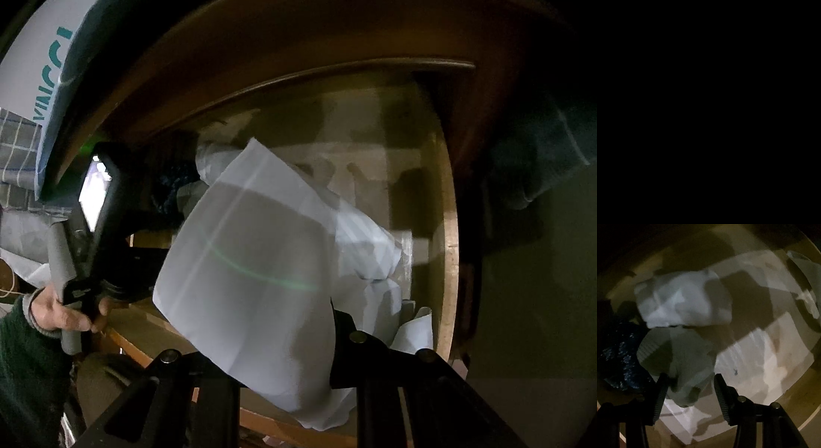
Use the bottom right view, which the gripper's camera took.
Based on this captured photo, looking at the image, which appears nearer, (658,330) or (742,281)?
(658,330)

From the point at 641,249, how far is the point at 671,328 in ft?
0.453

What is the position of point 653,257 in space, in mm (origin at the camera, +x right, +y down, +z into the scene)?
(-76, -119, 134)

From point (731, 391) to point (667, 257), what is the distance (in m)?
0.179

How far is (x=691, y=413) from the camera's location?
0.425ft

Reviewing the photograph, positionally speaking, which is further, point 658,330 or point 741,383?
point 741,383

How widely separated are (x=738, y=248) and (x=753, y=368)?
0.168 meters

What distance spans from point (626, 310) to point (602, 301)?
0.060 metres

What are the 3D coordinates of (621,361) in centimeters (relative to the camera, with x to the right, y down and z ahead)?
(-8.7, 2.5, 9.4)

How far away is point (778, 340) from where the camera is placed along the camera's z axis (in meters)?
0.136

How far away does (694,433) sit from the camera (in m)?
0.128

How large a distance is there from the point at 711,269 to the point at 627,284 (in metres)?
0.121

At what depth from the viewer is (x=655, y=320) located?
0.105m

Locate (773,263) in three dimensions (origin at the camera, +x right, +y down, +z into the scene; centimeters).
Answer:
(10.4, -11.1, 14.0)

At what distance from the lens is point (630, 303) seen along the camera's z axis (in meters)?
0.130

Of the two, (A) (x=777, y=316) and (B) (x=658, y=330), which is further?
(A) (x=777, y=316)

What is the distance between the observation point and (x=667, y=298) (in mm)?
98

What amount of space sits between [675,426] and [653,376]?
0.093 m

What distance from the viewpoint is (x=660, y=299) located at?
0.320 feet

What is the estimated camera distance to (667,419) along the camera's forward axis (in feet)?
0.418

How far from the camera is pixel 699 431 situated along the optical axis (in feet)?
0.421
